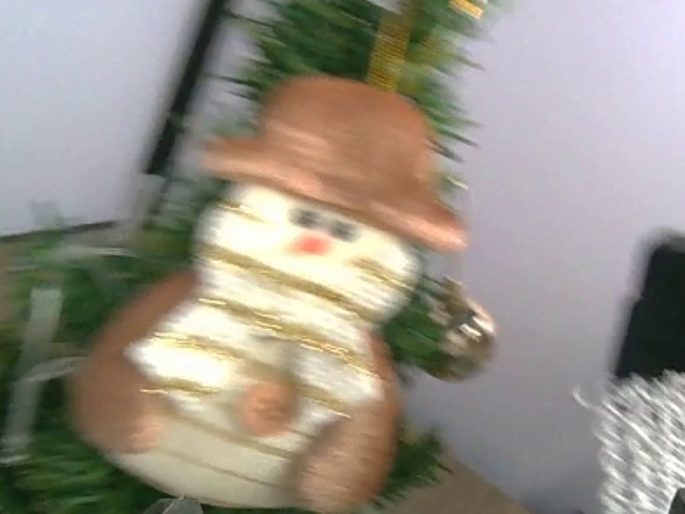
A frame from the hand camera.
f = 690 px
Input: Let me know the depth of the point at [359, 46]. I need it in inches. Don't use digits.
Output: eight inches
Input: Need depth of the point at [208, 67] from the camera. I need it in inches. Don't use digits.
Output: thirty-eight inches
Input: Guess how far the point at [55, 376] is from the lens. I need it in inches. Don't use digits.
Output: nine inches
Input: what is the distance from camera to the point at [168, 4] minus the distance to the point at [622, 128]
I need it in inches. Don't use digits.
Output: six inches
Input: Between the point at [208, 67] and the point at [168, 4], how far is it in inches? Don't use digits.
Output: four inches
